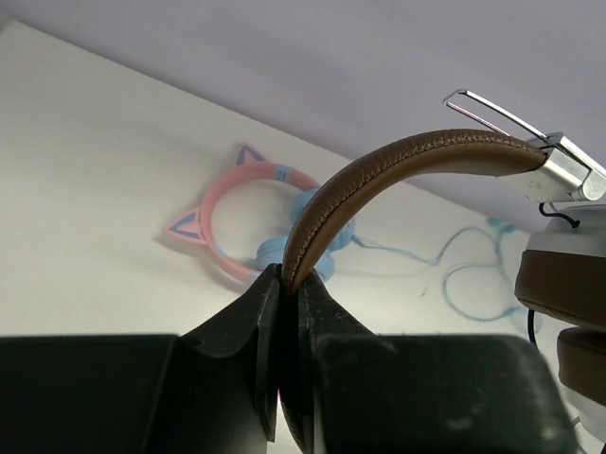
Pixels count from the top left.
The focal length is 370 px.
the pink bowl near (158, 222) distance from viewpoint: no pink bowl visible
direct distance pixel (391, 97)–the brown headband near (398, 155): 0.416 m
